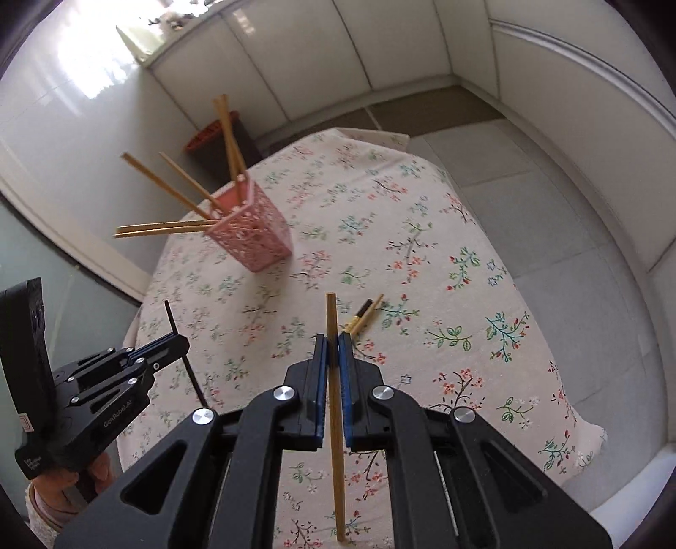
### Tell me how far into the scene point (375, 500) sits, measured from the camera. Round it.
~7 in

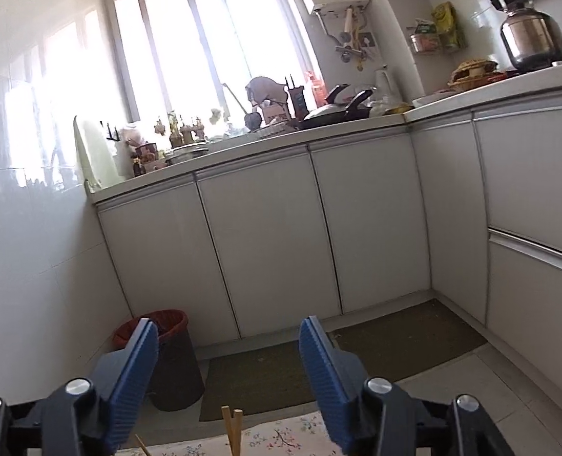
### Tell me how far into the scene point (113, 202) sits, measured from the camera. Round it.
~41 in

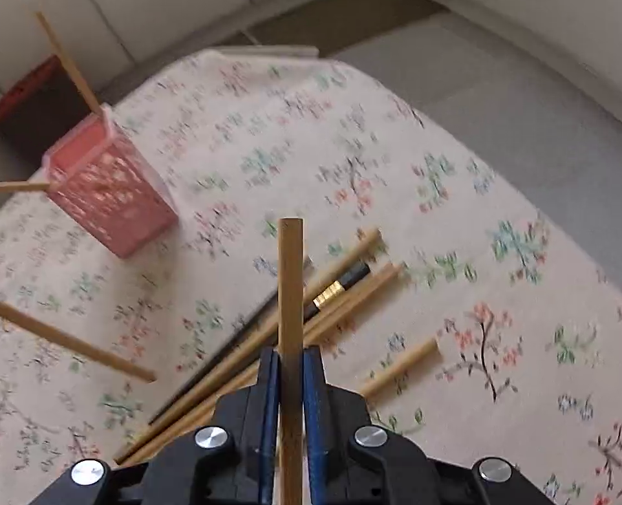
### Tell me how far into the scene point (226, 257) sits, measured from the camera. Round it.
~12 in

